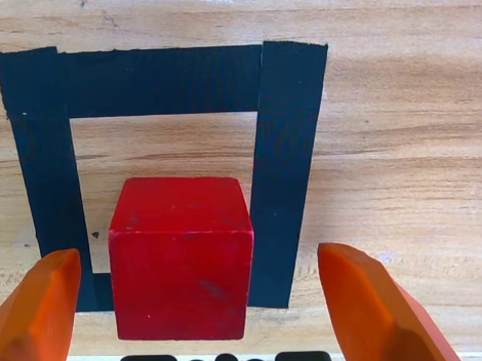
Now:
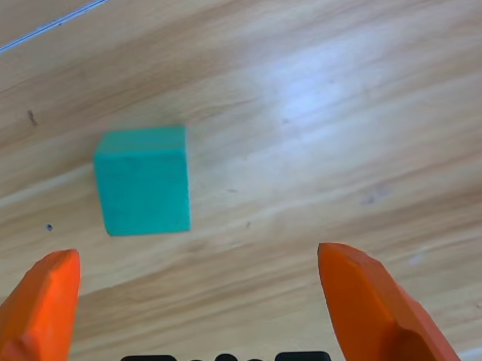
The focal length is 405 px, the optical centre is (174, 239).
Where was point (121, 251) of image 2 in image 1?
out of view
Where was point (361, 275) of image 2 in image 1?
on the gripper
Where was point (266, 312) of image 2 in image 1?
out of view
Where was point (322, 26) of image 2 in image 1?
out of view
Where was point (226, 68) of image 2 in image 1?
out of view
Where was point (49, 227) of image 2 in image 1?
out of view
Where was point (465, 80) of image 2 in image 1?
out of view
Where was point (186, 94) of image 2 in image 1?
out of view
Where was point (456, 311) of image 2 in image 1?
out of view
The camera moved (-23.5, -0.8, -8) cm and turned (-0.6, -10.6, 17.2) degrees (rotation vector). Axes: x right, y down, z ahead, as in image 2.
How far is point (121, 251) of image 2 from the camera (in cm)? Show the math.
Match in image 1: out of view, so can't triangulate
Estimated depth ≈ 24.4 cm
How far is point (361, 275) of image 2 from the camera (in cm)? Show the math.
Match in image 1: it moves with the camera, so can't triangulate
Estimated depth ≈ 11.2 cm
